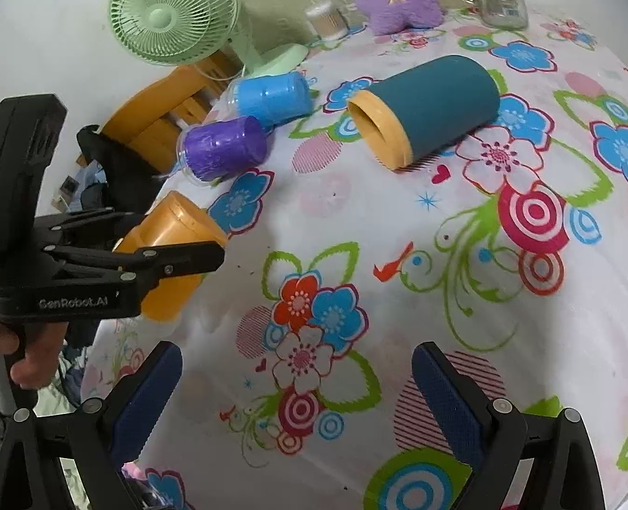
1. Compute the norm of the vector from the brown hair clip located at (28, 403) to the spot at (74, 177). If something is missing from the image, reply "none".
none
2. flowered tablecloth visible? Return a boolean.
true
